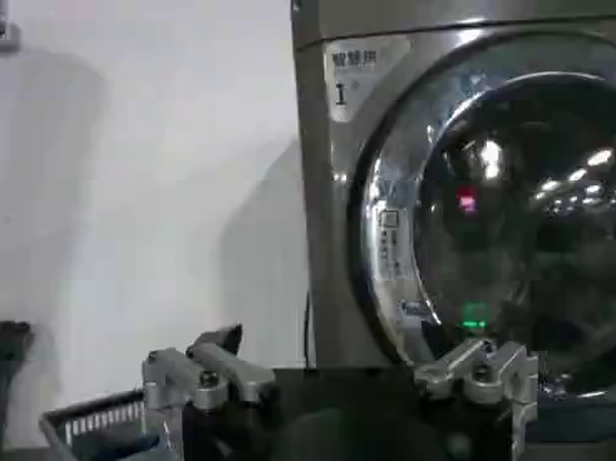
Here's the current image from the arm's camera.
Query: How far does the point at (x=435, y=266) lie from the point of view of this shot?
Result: 614 millimetres.
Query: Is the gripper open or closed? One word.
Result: Open
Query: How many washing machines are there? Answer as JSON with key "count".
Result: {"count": 1}
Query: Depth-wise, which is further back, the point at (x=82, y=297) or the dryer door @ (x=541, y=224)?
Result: The point at (x=82, y=297).
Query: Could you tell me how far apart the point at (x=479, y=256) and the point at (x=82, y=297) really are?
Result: 1125 millimetres.
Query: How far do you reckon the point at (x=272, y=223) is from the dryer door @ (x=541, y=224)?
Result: 813 millimetres.
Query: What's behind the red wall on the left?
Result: The wall on the left is white, not red, and nothing behind it can be seen.
